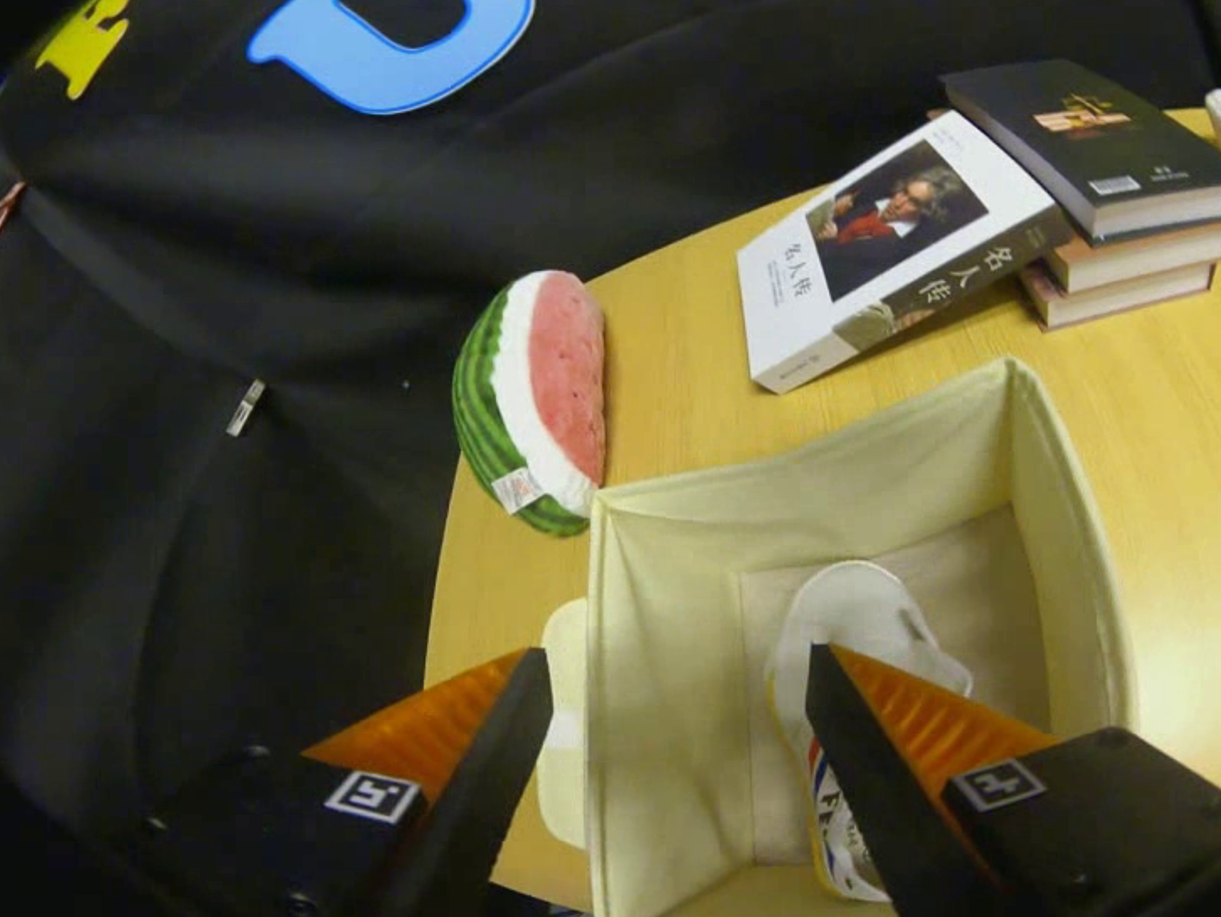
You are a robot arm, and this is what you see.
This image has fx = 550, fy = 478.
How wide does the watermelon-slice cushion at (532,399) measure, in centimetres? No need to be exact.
Somewhere near 14 centimetres.
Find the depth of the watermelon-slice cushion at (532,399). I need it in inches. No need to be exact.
18 inches, roughly.
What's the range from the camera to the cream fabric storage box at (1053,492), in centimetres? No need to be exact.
Somewhere near 18 centimetres.
